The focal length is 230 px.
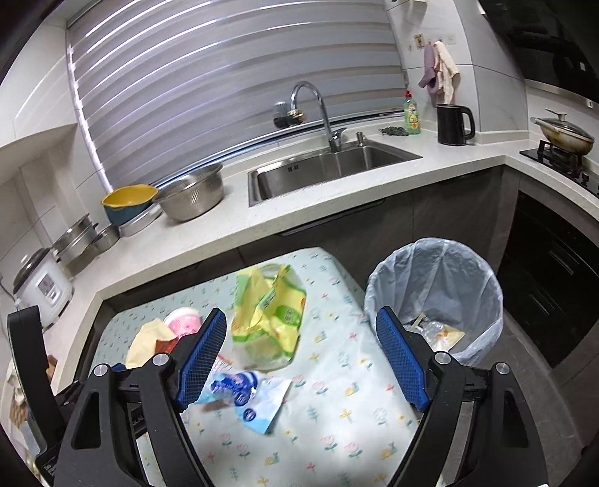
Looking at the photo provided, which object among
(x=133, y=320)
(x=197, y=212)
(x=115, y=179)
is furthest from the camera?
(x=115, y=179)

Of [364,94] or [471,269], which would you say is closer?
[471,269]

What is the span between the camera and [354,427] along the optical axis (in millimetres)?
207

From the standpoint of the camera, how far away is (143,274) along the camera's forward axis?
0.52m

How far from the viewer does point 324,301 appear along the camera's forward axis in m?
0.38

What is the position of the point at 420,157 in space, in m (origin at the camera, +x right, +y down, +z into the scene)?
(0.390, -0.308, 0.641)

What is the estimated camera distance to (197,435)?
0.23 m

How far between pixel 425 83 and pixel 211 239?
1083 millimetres

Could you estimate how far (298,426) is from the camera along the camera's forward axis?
0.737ft

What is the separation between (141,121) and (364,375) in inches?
48.53

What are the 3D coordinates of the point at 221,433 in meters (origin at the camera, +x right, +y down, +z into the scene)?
(-0.108, 0.246, 0.228)

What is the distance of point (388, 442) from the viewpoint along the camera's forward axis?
18.0 cm

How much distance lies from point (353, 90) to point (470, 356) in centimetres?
116.9

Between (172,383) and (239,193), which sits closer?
(172,383)

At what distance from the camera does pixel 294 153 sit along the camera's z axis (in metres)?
0.99

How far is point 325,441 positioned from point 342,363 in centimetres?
11.1

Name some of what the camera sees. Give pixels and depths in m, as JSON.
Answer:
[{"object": "lined bin", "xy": [434, 300], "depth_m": 0.465}]

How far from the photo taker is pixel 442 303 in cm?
45.1
